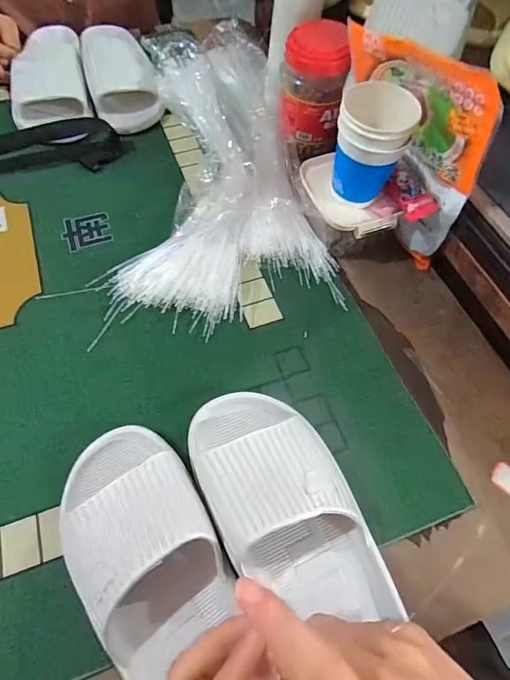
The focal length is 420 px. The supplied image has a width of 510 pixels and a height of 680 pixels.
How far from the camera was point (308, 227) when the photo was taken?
1.625ft

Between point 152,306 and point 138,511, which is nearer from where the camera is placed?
point 138,511

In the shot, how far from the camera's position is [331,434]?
1.314ft

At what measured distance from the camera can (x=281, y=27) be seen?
55.8cm

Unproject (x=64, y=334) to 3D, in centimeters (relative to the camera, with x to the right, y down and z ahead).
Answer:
(-19.9, -0.6, 44.0)

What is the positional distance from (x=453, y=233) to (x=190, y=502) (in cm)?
39.1

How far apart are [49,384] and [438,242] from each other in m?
0.445

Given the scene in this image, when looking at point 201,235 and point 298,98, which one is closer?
point 201,235

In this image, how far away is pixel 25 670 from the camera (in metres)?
0.311

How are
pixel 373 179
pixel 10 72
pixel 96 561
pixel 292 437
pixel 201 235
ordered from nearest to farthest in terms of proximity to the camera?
pixel 96 561
pixel 292 437
pixel 373 179
pixel 201 235
pixel 10 72

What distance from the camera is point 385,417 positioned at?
1.330 feet

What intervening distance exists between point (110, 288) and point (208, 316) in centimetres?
10.6

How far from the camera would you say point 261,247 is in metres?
0.483

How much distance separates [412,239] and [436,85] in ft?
0.559

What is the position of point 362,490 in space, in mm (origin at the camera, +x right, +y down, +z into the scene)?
(96, 135, 376)

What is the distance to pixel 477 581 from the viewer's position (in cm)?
34.2

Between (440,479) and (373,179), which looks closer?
(440,479)

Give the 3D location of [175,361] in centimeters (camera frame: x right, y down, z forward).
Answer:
(-8.0, 2.2, 42.7)

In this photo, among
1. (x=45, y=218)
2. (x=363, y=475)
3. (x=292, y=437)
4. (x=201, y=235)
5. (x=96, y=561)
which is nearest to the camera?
(x=96, y=561)

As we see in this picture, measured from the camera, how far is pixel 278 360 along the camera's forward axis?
0.438 m

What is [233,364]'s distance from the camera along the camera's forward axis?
43.3 centimetres

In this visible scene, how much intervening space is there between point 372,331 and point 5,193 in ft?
1.621

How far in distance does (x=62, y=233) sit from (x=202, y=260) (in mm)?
192
